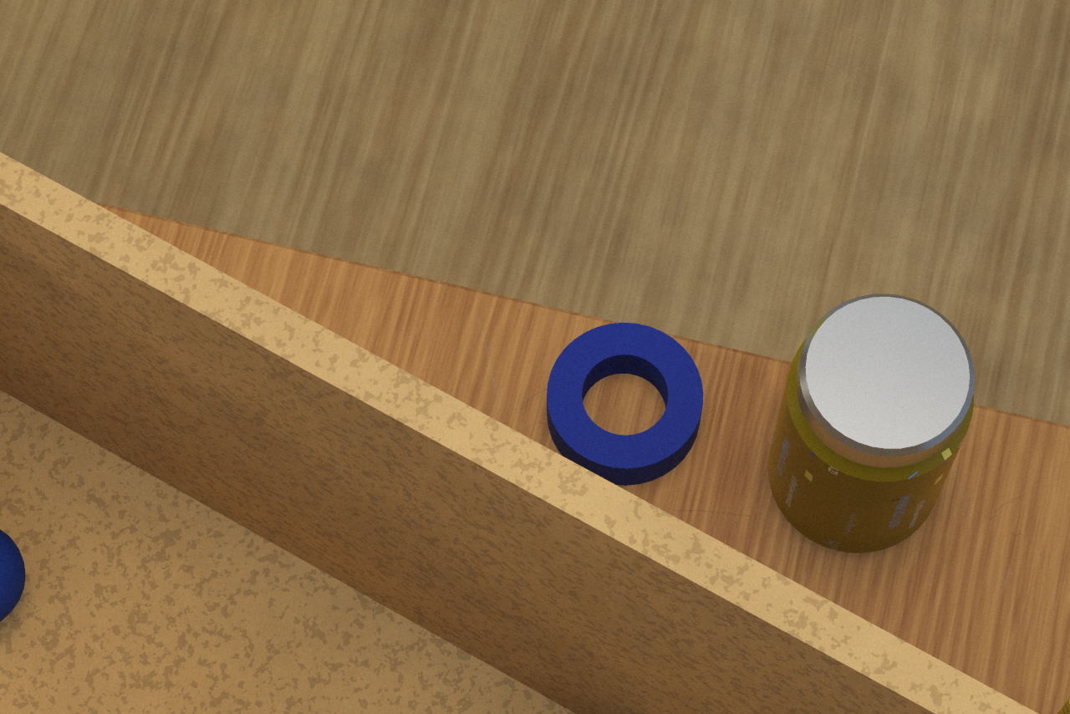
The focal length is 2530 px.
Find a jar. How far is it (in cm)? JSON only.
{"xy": [870, 422], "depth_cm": 83.9}
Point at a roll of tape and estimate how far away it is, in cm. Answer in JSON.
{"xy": [641, 361], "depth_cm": 94.4}
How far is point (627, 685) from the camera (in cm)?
83.4
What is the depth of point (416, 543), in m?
0.821
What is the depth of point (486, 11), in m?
1.832
